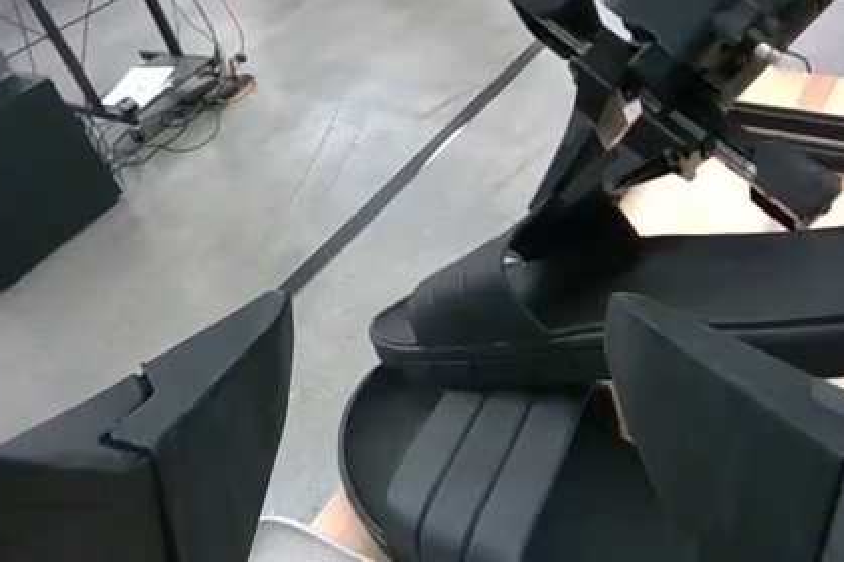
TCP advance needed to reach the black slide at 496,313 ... 20 centimeters
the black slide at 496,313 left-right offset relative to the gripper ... 4 centimeters to the right
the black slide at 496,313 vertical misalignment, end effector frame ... 11 centimeters down
